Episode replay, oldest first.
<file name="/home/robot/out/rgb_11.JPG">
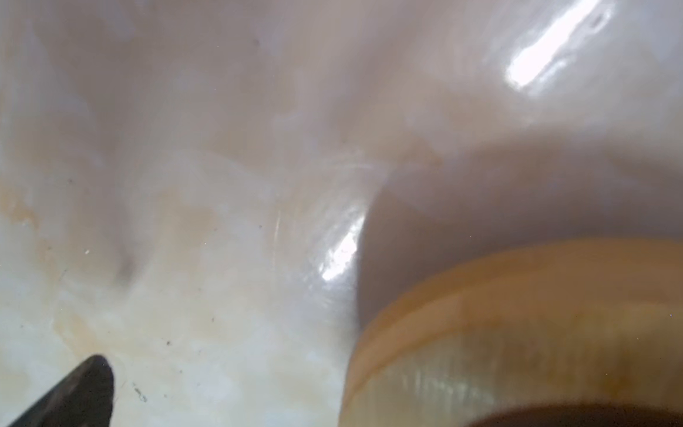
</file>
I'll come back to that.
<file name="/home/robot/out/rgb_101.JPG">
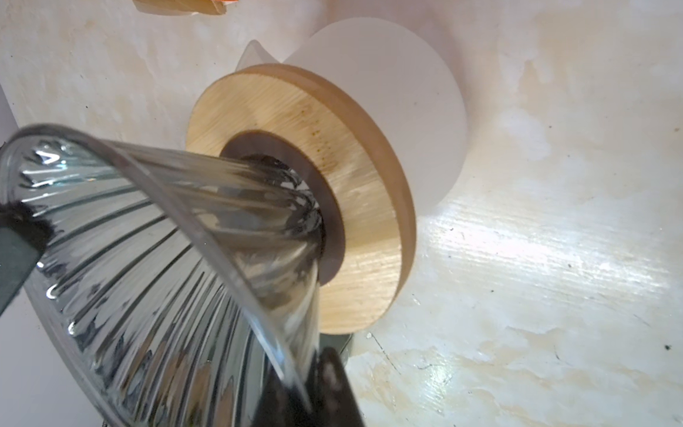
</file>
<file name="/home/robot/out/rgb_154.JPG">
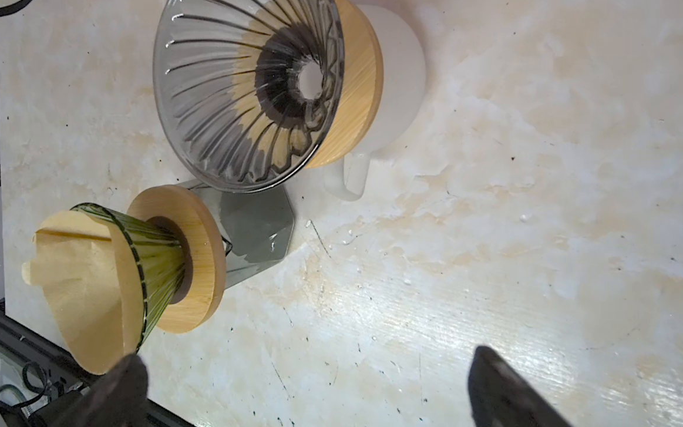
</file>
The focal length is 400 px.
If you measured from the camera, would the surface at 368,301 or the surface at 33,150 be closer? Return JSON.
{"result": "surface at 368,301"}
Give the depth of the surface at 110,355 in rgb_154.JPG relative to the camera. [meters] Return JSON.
{"result_m": 0.240}
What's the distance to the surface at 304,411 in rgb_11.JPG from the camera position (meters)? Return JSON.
{"result_m": 0.132}
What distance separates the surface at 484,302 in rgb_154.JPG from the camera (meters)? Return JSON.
{"result_m": 0.301}
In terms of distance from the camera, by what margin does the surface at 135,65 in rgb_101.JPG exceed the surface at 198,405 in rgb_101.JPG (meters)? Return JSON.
{"result_m": 0.178}
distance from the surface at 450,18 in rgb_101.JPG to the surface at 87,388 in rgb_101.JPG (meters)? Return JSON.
{"result_m": 0.197}
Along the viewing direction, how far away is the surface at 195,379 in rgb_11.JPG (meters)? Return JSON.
{"result_m": 0.131}
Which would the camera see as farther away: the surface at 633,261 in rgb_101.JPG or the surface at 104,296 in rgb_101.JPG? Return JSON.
{"result": "surface at 633,261 in rgb_101.JPG"}
